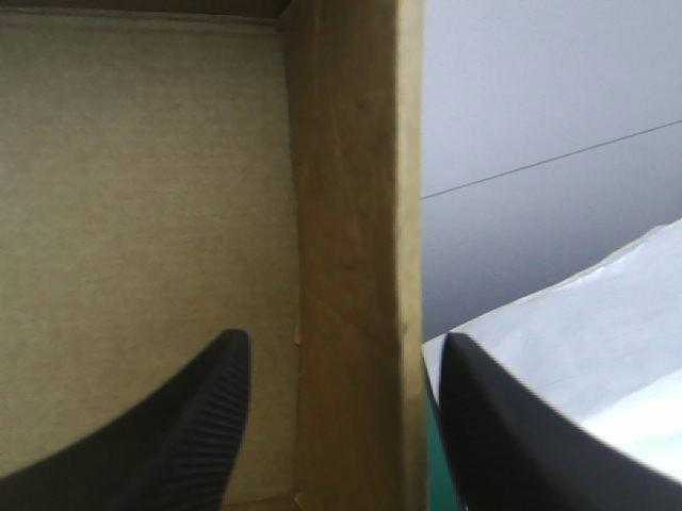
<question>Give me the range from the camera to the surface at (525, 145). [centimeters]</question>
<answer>Approx. 32.0 centimeters</answer>
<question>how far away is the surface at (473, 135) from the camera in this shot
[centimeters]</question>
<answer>Approx. 31.2 centimeters</answer>
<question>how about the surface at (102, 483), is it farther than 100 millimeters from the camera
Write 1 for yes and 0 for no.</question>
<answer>0</answer>
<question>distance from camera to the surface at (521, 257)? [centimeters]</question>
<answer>Approx. 32.1 centimeters</answer>
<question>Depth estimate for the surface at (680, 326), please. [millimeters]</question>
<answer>Approx. 302 millimeters</answer>
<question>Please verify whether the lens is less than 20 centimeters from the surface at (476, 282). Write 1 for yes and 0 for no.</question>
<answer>0</answer>
